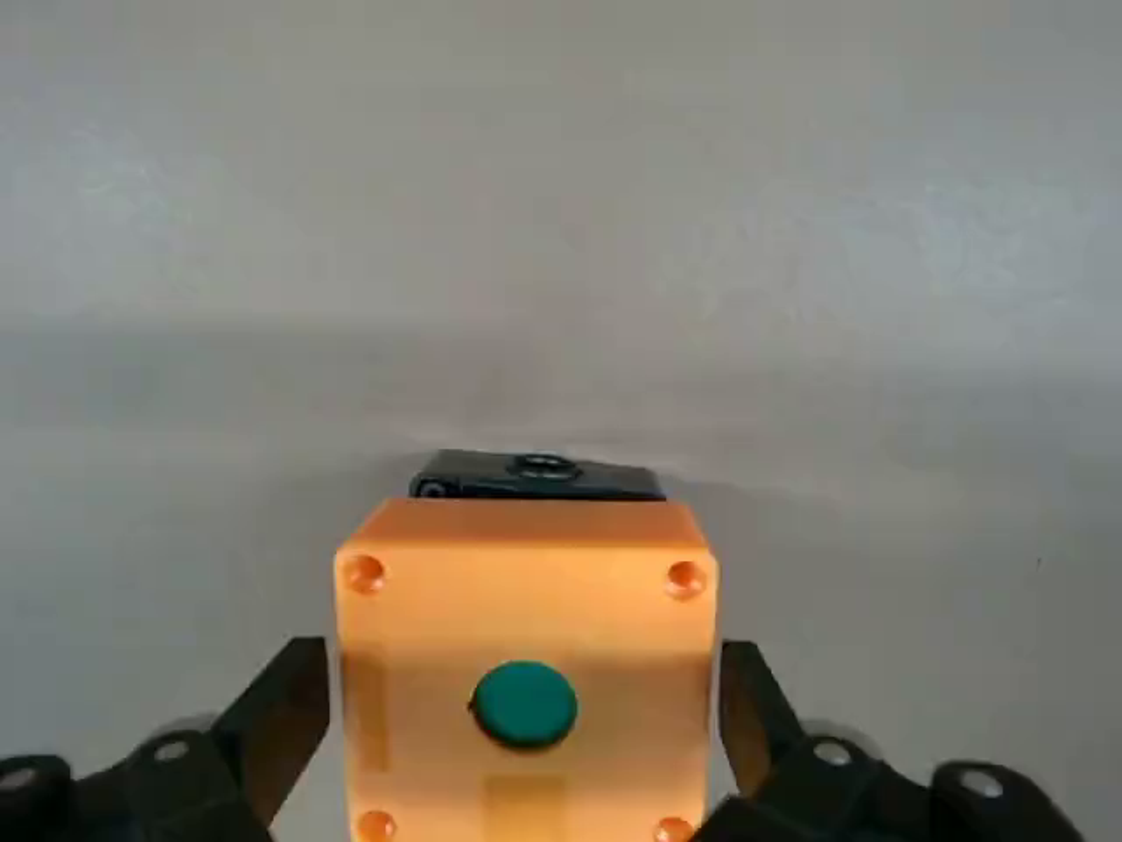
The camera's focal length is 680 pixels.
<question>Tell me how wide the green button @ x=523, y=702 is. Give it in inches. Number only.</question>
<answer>0.9</answer>
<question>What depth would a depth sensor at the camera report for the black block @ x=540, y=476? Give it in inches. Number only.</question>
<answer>7.5</answer>
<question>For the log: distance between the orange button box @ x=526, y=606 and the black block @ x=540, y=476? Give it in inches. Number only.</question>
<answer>2.3</answer>
